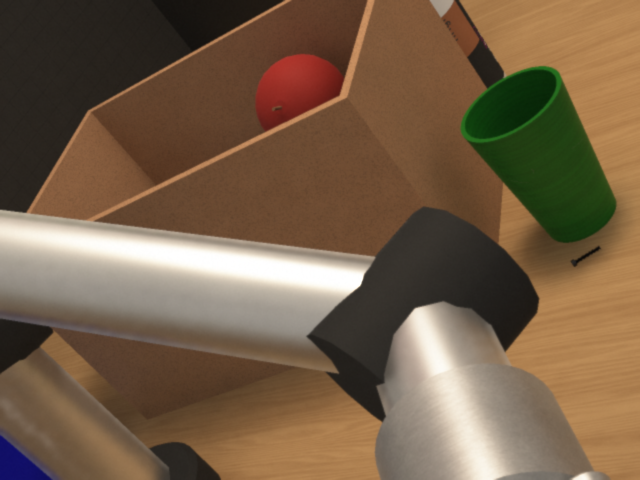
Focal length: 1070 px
The spot at pixel (533,390) is it farther from camera than the spot at pixel (366,209)? Answer in JSON. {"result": false}
How much larger is the depth of the spot at pixel (90,349) than that of the spot at pixel (82,323)? [millimeters] Answer in JSON. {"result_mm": 286}
How far is the spot at pixel (502,42) away from the spot at pixel (366,209)? [millimeters] Answer in JSON. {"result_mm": 344}
In terms of depth, which comes first from the camera: the spot at pixel (139,457) or the spot at pixel (502,42)? Answer in JSON. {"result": "spot at pixel (139,457)"}
closer one? the spot at pixel (179,153) / the cup near (541,152)
Answer in JSON. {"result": "cup near (541,152)"}
